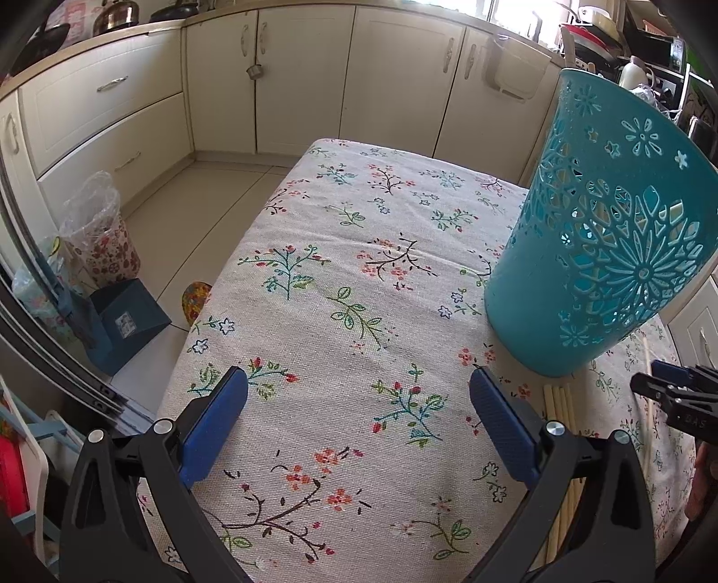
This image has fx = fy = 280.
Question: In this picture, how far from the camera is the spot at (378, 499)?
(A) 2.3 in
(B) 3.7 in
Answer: B

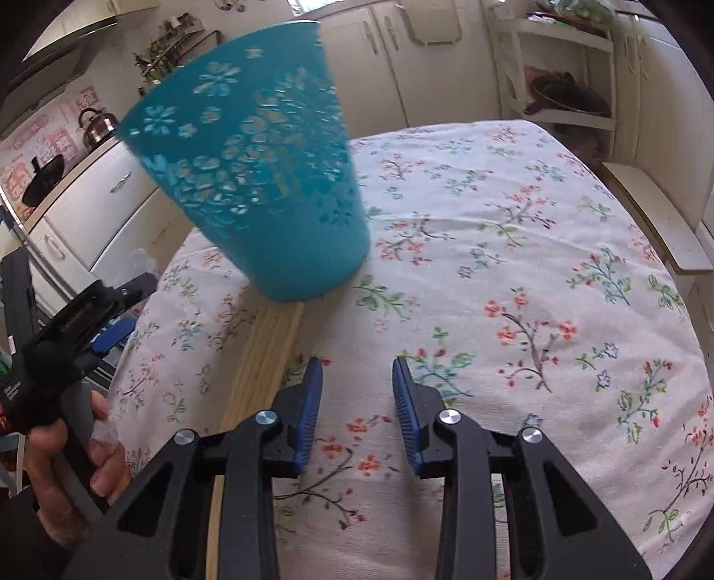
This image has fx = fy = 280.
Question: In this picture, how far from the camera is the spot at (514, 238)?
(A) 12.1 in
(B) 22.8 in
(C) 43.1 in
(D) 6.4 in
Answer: D

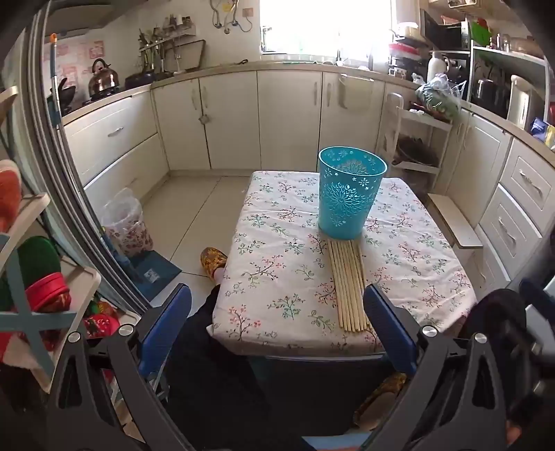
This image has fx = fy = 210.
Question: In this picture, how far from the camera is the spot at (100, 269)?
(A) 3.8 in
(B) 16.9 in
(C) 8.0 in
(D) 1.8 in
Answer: B

